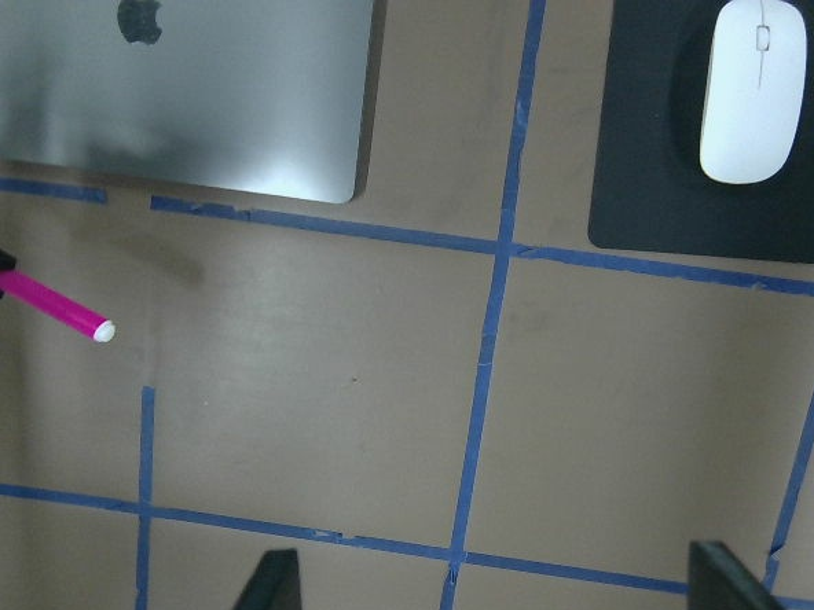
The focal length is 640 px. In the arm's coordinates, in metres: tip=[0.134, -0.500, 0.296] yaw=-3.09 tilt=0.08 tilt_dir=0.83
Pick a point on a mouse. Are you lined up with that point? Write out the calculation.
Mouse: pixel (756, 76)
Spot straight below the gripper: (484, 349)
Error right in the image: about 0.169 m
Error up in the image: about 0.176 m
Image right, in the arm's axes = (cos(yaw), sin(yaw)) = (cos(-3.09), sin(-3.09)) = (-0.999, -0.052)
Image up, in the arm's axes = (-sin(yaw), cos(yaw)) = (0.052, -0.999)
Move = error right * image right + error up * image up = 0.169 * (-0.999, -0.052) + 0.176 * (0.052, -0.999) = (-0.160, -0.185) m
New position = tip + move = (0.134, -0.500) + (-0.160, -0.185) = (-0.026, -0.685) m
Distance to move = sqrt((-0.160)^2 + (-0.185)^2) = 0.245 m
Lined up (within 0.02 m)? 0.245 >= 0.02, so no
